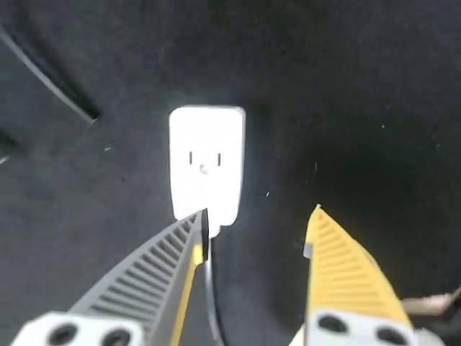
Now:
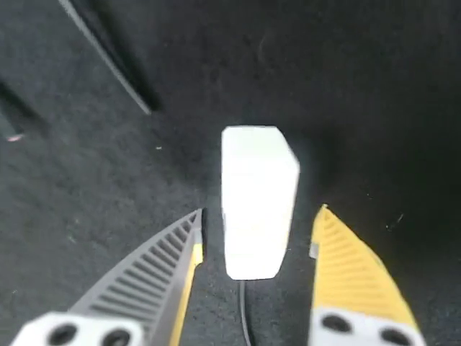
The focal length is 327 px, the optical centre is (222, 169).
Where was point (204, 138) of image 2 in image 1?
[142, 132]
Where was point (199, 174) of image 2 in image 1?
[146, 165]
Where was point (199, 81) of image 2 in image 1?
[125, 84]
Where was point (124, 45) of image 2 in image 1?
[62, 70]
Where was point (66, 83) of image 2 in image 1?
[26, 111]
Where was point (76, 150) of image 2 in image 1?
[44, 165]
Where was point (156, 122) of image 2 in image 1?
[100, 127]
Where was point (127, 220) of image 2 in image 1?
[97, 219]
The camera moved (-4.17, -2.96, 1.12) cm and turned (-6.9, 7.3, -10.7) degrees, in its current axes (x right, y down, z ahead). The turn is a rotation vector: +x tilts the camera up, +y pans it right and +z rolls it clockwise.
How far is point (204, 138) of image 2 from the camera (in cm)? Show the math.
Same point in image 1: (142, 132)
Lens distortion: small
Corrected for the turn = (142, 132) rotated by (6.9, -7.3, 10.7) degrees = (107, 70)
Parallax in x = 107 - 204 = -97 px
Pixels from centre = 107 - 222 = -115 px
Depth = (focal length * move right - pixels from centre * move ahead) / parallax = (327 * (-4.17) - (-115) * 1.12) / (-97) = (-1363.59 - (-128.8)) / (-97) = -1234.79 / (-97) = 12.7 cm
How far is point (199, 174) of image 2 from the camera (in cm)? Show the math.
Same point in image 1: (146, 165)
Lens distortion: small
Corrected for the turn = (146, 165) rotated by (6.9, -7.3, 10.7) degrees = (106, 106)
Parallax in x = 106 - 199 = -93 px
Pixels from centre = 106 - 222 = -116 px
Depth = (focal length * move right - pixels from centre * move ahead) / parallax = (327 * (-4.17) - (-116) * 1.12) / (-93) = (-1363.59 - (-129.92)) / (-93) = -1233.67 / (-93) = 13.3 cm
